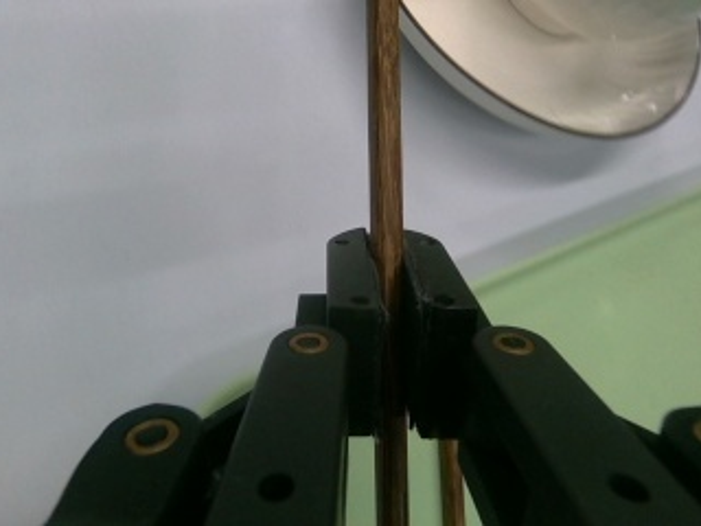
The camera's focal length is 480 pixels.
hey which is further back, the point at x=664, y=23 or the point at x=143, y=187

The point at x=664, y=23

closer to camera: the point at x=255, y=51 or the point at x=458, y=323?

The point at x=458, y=323

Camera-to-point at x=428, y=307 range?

7.8 cm

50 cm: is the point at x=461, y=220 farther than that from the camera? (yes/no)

No

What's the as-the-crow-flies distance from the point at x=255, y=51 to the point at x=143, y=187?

7.1 cm

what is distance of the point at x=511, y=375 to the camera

6.7 cm

